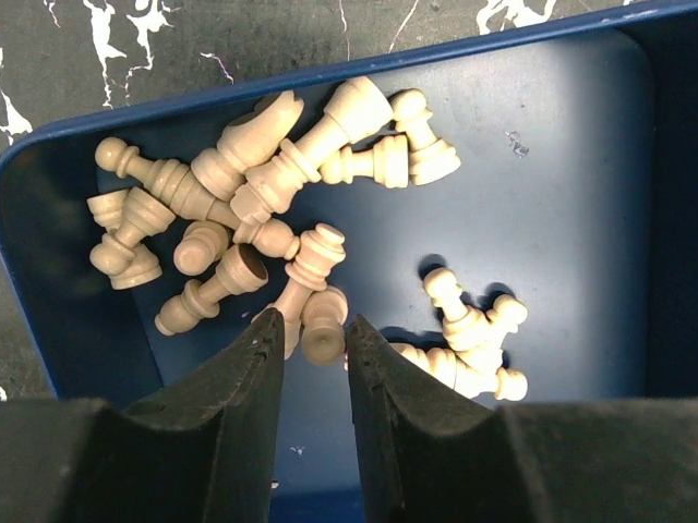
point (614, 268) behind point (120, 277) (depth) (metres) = 0.023
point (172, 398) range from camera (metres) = 0.078
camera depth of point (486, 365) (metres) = 0.165
